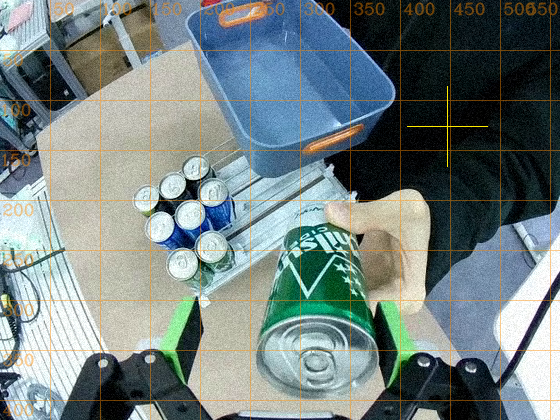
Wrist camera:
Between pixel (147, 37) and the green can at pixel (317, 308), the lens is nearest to the green can at pixel (317, 308).
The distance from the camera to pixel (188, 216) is 51 cm.
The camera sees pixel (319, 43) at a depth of 45 cm.
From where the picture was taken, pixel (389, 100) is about 37 cm away.
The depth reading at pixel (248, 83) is 46 cm.
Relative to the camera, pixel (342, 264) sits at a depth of 16 cm.
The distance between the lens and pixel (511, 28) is 31 cm.
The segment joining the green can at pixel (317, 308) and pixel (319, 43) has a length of 45 cm.
